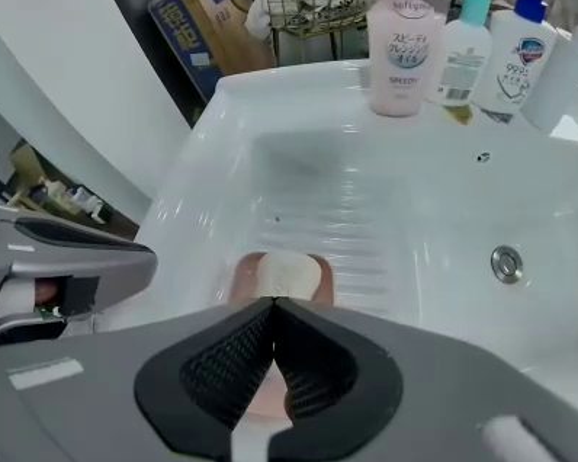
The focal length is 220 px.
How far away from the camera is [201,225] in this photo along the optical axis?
198 millimetres

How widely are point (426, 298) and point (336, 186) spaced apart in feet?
0.490

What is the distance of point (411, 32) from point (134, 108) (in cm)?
48.9

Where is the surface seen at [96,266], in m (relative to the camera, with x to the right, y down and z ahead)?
(-0.092, 0.021, 0.085)

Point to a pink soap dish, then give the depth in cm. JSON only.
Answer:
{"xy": [244, 276], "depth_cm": 18.8}

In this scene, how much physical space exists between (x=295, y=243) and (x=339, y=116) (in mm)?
153

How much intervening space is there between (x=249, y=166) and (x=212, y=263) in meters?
0.118

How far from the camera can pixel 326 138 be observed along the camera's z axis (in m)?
0.236

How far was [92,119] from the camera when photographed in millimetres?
265

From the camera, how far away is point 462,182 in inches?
9.27

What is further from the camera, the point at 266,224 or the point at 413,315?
the point at 266,224

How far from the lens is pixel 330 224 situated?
0.751 feet

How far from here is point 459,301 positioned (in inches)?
7.30

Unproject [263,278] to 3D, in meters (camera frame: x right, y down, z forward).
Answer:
(-0.020, 0.037, 0.173)

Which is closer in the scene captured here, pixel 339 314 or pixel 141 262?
pixel 339 314

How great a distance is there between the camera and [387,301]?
183mm

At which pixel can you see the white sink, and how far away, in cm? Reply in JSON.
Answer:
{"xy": [244, 137], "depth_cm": 24.2}

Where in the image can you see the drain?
(509,262)

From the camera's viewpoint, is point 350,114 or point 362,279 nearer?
point 362,279

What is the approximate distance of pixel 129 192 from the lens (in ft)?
1.372
